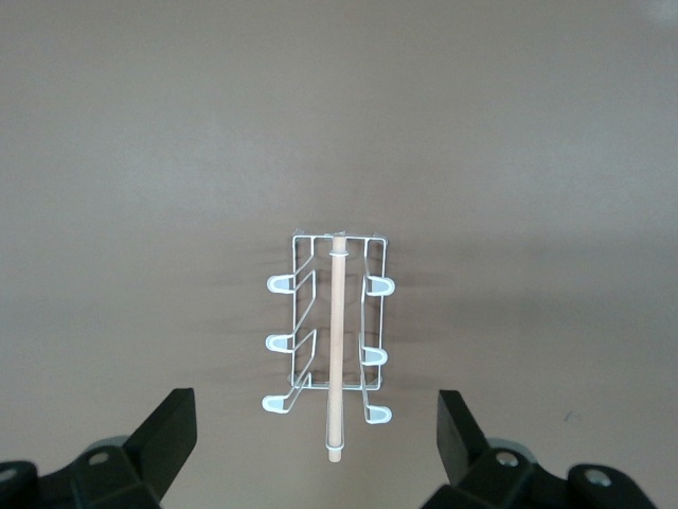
From where this photo was taken, how far away is point [428, 356]?
Options: 2592 millimeters | 5304 millimeters | 1267 millimeters | 619 millimeters
-> 619 millimeters
Please tell me the depth of point [599, 491] as seen from the camera.
Options: 164 millimeters | 91 millimeters
-> 91 millimeters
closer one? point [53, 492] / point [282, 238]
Options: point [282, 238] | point [53, 492]
-> point [53, 492]
How far apart are point [599, 491] and point [583, 346] in real space, point to point?
Options: 612 millimeters | 122 millimeters | 358 millimeters | 209 millimeters
-> 612 millimeters
Looking at this photo, what's the depth of point [583, 346]?
Options: 340 millimeters | 1113 millimeters | 616 millimeters | 188 millimeters
-> 616 millimeters
What distance separates point [313, 187] from the camera?
Options: 1077 millimeters | 173 millimeters | 318 millimeters | 585 millimeters
-> 585 millimeters
Estimate how far from the lens point [170, 211] is.
Options: 590 millimeters | 337 millimeters | 110 millimeters | 192 millimeters
-> 590 millimeters
